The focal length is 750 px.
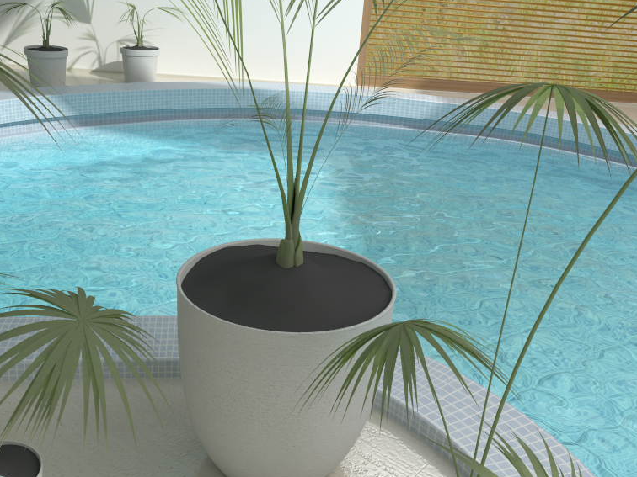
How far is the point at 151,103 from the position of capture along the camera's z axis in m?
7.46

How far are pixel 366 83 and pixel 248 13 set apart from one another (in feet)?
5.37

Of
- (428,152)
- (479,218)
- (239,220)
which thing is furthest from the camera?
(428,152)

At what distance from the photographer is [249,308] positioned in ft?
6.85

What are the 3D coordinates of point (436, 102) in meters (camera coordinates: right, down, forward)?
(1.28, -1.48, 8.06)

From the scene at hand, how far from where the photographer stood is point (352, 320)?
2.10 metres

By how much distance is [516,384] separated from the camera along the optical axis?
3.50 meters

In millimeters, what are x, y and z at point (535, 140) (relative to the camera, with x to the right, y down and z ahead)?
(2355, -1061, 8049)

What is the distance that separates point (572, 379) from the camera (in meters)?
3.59

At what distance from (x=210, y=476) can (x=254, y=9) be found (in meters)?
6.88

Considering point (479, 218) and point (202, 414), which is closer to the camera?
point (202, 414)

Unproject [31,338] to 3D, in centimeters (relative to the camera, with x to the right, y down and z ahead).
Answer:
(-58, 20, 153)

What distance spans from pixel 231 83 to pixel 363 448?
239 inches

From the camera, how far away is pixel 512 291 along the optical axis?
447 centimetres

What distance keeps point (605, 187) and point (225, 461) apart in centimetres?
545

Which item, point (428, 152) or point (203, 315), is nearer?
point (203, 315)

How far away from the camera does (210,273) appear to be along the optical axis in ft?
7.44

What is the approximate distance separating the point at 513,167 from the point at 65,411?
17.7 feet

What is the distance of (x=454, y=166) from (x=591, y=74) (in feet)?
29.5

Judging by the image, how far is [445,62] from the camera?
53.2ft

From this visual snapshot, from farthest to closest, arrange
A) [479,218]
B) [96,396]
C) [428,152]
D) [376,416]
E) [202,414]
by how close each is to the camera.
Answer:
[428,152] → [479,218] → [376,416] → [202,414] → [96,396]

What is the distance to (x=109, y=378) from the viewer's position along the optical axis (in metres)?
2.84

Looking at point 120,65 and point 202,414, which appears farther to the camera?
point 120,65
